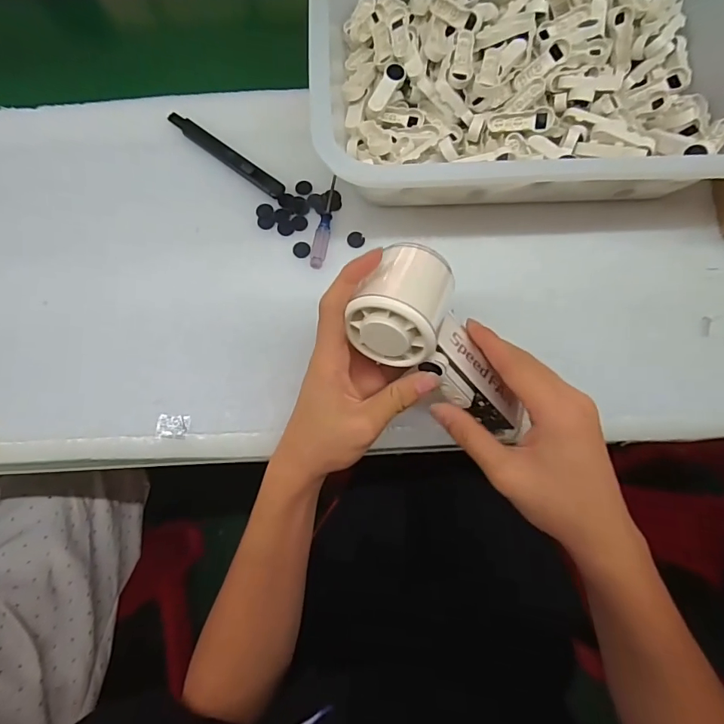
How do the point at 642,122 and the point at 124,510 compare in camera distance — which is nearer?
the point at 642,122

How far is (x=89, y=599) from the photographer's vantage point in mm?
493

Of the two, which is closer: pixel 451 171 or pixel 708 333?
pixel 451 171

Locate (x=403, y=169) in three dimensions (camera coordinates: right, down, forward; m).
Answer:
(0.030, -0.148, 0.332)

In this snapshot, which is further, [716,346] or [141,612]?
[141,612]

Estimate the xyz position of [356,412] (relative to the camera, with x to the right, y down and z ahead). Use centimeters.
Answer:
(-0.5, 3.0, 27.2)

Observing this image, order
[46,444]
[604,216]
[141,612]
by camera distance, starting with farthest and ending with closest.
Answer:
[141,612] → [604,216] → [46,444]

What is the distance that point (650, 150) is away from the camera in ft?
1.17

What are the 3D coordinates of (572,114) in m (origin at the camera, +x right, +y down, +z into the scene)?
(0.171, -0.206, 0.366)

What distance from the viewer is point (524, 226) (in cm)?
40.5

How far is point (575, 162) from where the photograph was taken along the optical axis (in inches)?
13.52

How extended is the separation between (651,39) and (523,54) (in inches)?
4.41

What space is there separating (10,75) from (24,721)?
2.924 ft

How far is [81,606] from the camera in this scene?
483 millimetres

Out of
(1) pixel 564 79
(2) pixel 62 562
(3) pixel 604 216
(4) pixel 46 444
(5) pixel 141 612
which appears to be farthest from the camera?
(5) pixel 141 612

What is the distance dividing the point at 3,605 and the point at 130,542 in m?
0.18

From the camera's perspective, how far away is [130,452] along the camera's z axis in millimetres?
327

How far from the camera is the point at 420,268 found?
267mm

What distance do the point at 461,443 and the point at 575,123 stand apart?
0.28 meters

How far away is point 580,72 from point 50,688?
2.482 ft

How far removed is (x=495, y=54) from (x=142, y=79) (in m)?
0.82

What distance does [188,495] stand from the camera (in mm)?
835

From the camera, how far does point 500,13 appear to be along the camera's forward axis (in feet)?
1.24
